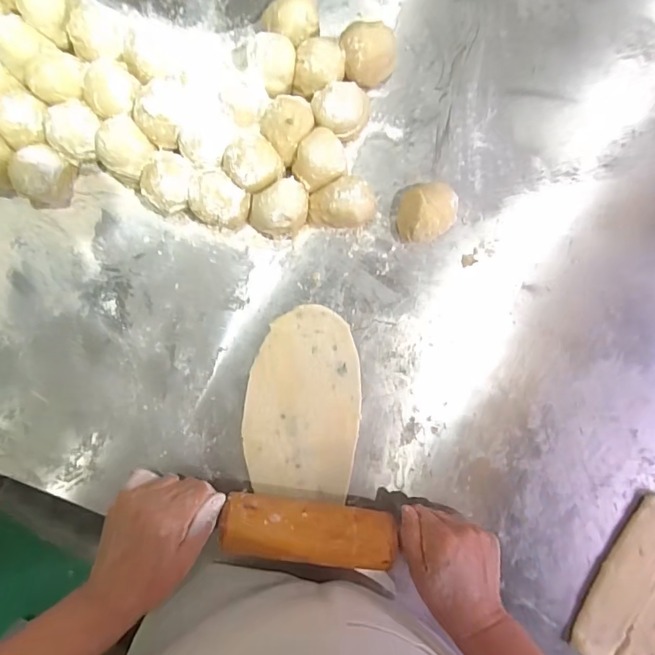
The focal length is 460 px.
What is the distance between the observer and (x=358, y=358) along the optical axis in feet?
1.595

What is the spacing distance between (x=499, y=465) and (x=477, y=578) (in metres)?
0.127

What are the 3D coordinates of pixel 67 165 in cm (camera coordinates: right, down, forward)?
(-25.0, -15.6, 43.5)

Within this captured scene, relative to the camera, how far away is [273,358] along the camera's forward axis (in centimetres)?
48.1

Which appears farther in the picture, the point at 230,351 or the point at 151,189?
the point at 230,351

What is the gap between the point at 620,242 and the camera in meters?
0.496

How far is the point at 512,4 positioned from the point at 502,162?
16.4 centimetres

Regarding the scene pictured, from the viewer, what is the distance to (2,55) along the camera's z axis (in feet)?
1.347

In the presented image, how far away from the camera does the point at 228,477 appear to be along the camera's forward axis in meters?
0.488

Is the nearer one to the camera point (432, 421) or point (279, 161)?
point (279, 161)

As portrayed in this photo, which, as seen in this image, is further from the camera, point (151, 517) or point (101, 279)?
point (101, 279)

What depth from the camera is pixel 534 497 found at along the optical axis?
20.06 inches

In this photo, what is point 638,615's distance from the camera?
51.3 centimetres

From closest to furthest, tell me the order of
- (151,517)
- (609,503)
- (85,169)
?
(151,517) → (85,169) → (609,503)

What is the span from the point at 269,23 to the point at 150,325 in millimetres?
319

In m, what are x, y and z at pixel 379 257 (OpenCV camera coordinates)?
(0.055, -0.074, 0.483)

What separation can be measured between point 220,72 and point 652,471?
2.059 ft

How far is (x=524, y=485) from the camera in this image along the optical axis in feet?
1.668

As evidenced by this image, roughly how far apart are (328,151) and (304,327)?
0.174m

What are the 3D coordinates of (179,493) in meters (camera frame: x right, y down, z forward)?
(-0.139, 0.155, 0.427)

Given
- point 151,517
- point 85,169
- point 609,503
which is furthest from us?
point 609,503

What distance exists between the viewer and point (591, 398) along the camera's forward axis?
0.508 meters

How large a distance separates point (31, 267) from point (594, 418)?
0.624 meters
